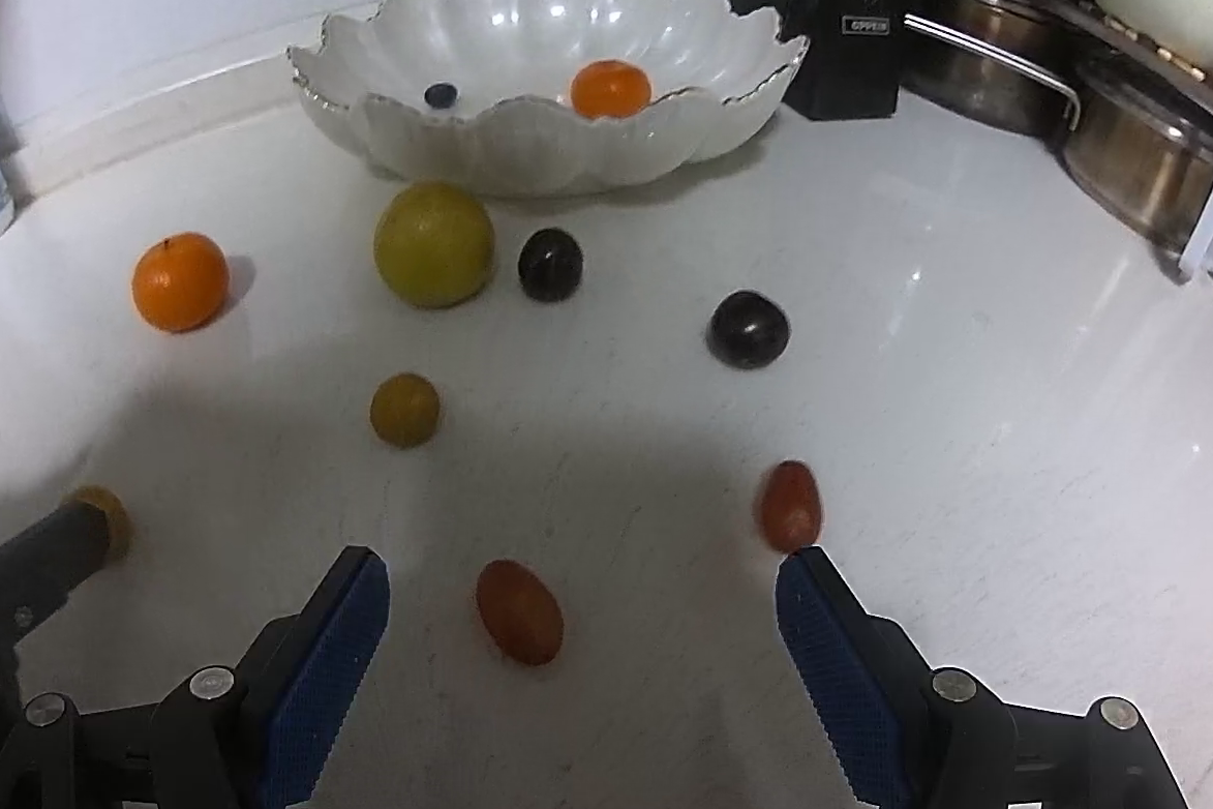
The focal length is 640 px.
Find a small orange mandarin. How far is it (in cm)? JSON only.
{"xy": [179, 285], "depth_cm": 22.4}
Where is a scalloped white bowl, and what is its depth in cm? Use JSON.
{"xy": [719, 69], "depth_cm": 36.0}
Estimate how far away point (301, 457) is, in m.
0.20
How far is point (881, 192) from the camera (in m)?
0.32
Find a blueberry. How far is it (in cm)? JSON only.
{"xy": [552, 261], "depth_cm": 23.7}
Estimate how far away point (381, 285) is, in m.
0.26
